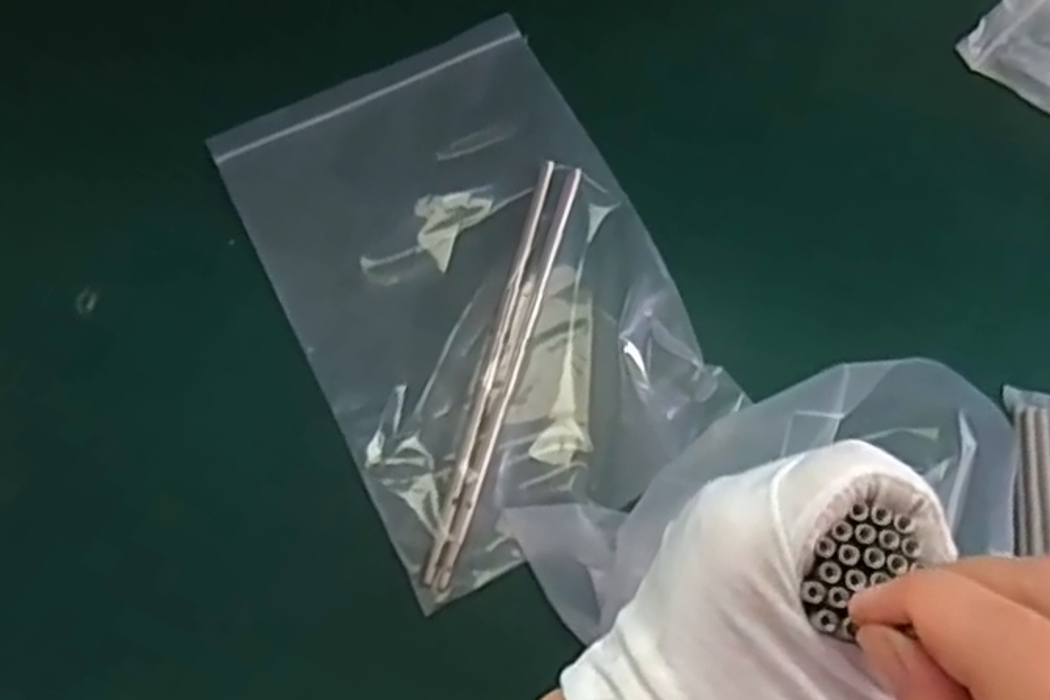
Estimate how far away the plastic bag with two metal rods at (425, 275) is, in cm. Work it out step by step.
Endpoints: (405, 58), (614, 510)
True span: about 27.8 cm
Span in pixels = sqrt((614 - 405)^2 + (510 - 58)^2) = 498 px
Focal length: about 960 px
Depth = focal length * true span / span in pixels = 960 * 27.8 / 498 = 53.6 cm
